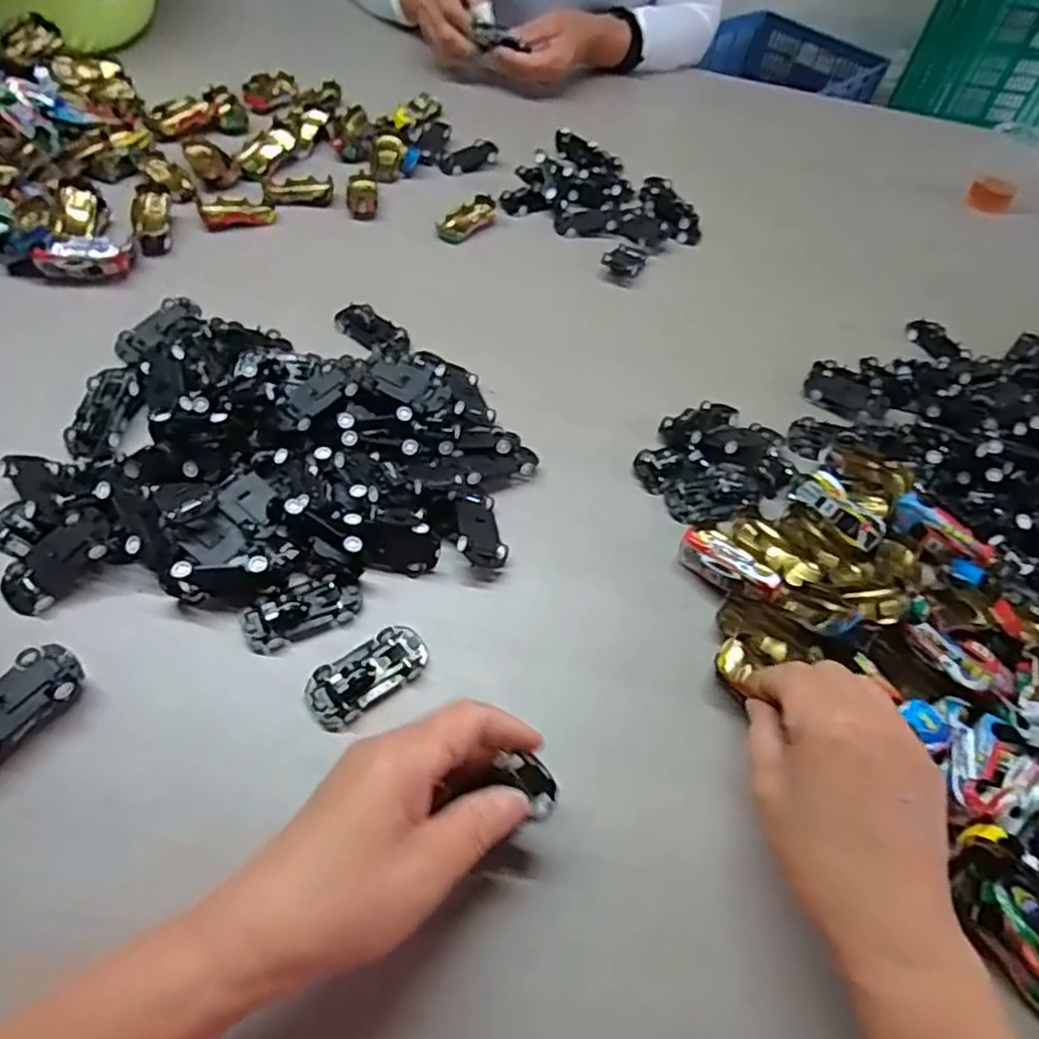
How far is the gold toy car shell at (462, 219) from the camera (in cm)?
63.4
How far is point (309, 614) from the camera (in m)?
0.37
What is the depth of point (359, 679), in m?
0.35
